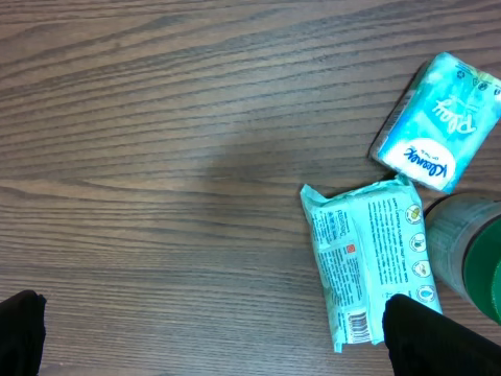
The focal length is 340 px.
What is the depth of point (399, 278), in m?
0.225
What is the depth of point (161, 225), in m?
0.265
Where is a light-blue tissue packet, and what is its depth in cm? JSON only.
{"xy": [443, 123], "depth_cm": 20.6}
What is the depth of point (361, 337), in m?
0.238
